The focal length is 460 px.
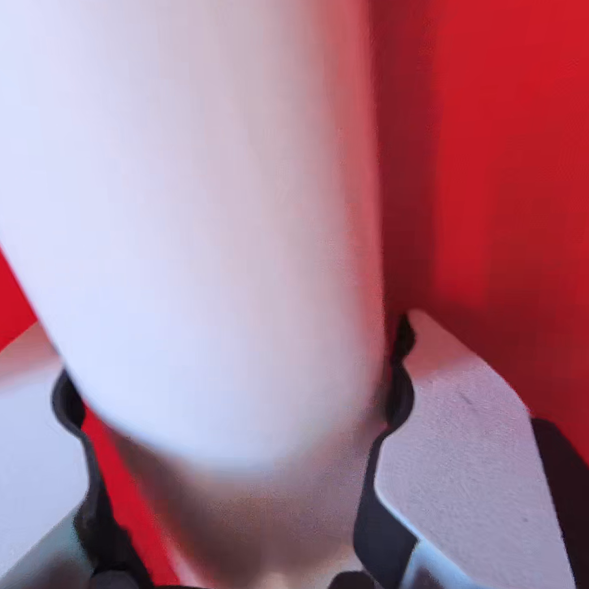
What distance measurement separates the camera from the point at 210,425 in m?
0.08

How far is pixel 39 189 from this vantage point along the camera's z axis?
6.4 cm

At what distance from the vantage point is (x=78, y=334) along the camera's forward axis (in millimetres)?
78

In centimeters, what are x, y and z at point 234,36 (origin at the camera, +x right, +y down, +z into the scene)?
(-0.8, -3.1, 5.9)

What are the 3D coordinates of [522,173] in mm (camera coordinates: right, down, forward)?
(56, -29, 129)

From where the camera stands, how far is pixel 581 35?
11.5cm

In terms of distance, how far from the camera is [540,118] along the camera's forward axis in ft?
0.40

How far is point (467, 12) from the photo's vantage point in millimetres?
112

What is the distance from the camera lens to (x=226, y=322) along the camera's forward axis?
7.4cm

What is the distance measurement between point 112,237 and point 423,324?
0.264 feet

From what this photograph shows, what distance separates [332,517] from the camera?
10.1 centimetres

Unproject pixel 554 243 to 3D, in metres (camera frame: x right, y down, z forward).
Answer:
(0.069, -0.012, 0.138)

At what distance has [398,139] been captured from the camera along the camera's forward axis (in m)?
0.12
